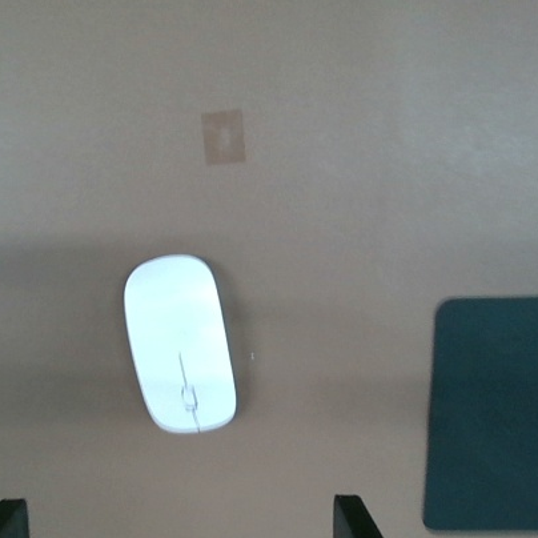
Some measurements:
In the wrist cam, what up/down offset separates the end effector's pointing axis from the mouse at (x=172, y=300)? A rough figure will do. Up by 56 mm
Horizontally speaking, is the mouse at (x=172, y=300) right of the tool tip? (Y/N) N
How far in the gripper's pointing direction does the mouse at (x=172, y=300) lie beyond the fingertips? A rough figure will do. Around 161 mm
